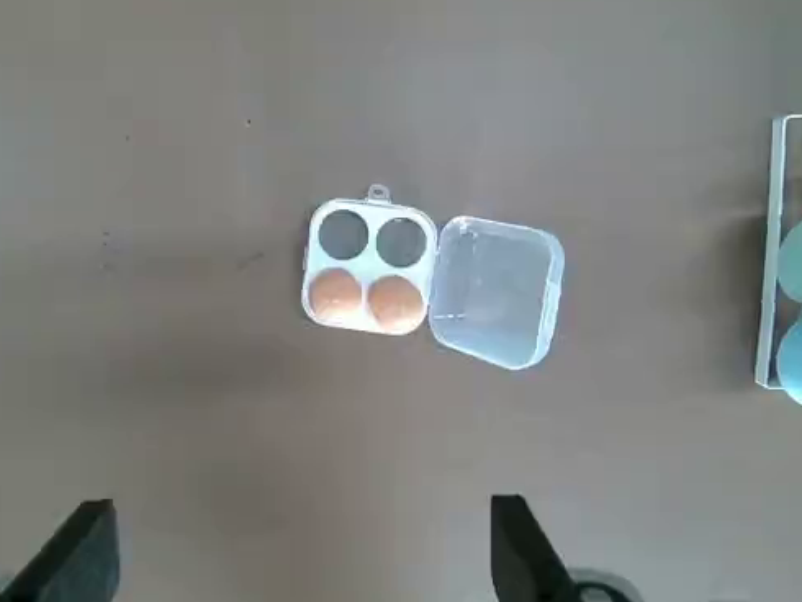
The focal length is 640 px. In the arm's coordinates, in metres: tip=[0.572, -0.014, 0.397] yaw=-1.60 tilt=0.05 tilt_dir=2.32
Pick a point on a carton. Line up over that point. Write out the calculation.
Carton: at (370, 264)
Going straight down, the gripper lands at: (351, 281)
Error right in the picture ~ 0.016 m
Error up in the picture ~ 0.012 m
Picture right, in the arm's axes = (cos(yaw), sin(yaw)) = (cos(-1.60), sin(-1.60)) = (-0.029, -1.000)
Picture up, in the arm's axes = (-sin(yaw), cos(yaw)) = (1.000, -0.029)
Move = error right * picture right + error up * picture up = 0.016 * (-0.029, -1.000) + 0.012 * (1.000, -0.029) = (0.012, -0.016) m
Target = tip + move = (0.572, -0.014) + (0.012, -0.016) = (0.584, -0.030) m
Distance to move = sqrt(0.012**2 + (-0.016)**2) = 0.02000 m
Lined up before the move (within 0.02 m)? 0.02000 >= 0.02, so no
